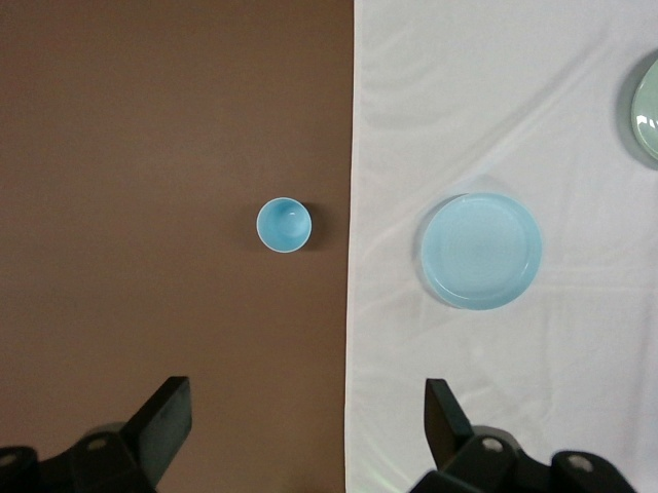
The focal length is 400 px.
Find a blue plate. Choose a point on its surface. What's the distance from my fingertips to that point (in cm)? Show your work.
Where the fingertips would meet: pixel (307, 401), depth ≈ 16.4 cm
Blue plate: pixel (480, 249), depth ≈ 62.4 cm
Forward = object depth - fingertip depth = 62.4 - 16.4 = 46.0 cm
Right of the fingertips ≈ 24.3 cm
Down from the fingertips ≈ -6.5 cm
Distance = √(forward² + right² + down²) = √(46.0² + 24.3² + (-6.5)²) = 52.4 cm
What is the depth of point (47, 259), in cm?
66.0
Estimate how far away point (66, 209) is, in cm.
64.7
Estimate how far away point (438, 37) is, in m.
0.588
